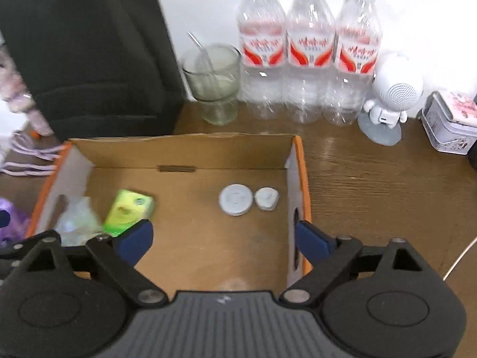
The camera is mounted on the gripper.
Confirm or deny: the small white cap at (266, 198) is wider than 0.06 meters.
No

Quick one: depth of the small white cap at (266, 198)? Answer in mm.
Roughly 298 millimeters

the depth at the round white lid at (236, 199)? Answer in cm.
Roughly 30.0 centimeters

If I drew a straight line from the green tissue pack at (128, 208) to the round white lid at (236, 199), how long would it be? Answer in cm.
Roughly 13.9 centimeters

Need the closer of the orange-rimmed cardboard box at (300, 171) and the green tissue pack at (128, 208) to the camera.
The orange-rimmed cardboard box

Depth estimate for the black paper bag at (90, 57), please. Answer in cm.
Roughly 27.0 centimeters

